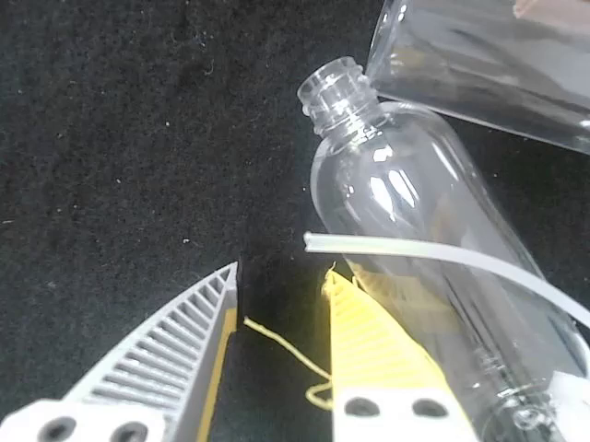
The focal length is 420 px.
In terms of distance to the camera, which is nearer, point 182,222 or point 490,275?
point 490,275

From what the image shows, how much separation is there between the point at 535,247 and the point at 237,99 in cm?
10.6

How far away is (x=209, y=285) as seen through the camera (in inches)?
4.46

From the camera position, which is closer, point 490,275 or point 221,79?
point 490,275

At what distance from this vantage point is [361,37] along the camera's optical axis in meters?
0.138

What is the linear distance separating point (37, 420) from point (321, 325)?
8.3 cm

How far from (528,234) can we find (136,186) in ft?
0.413

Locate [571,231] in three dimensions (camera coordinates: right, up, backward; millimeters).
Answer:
(91, -5, -133)

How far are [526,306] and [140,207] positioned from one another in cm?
11.4

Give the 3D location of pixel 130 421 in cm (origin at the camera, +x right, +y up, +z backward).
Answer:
(-2.5, -3.4, -6.9)

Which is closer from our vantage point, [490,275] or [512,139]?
[490,275]

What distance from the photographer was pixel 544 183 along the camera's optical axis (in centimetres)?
13.4

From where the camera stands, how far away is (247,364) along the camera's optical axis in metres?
0.132

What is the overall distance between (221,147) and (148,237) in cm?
3.7

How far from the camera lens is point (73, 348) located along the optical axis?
133 millimetres

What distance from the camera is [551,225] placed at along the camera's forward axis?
13.3 centimetres

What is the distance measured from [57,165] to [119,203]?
24 mm

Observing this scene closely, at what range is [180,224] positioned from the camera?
0.135 m

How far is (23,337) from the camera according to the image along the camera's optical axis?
5.26 inches

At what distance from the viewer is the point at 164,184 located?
0.136 m

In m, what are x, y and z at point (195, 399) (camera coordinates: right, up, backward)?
(-0.018, -0.038, -0.086)
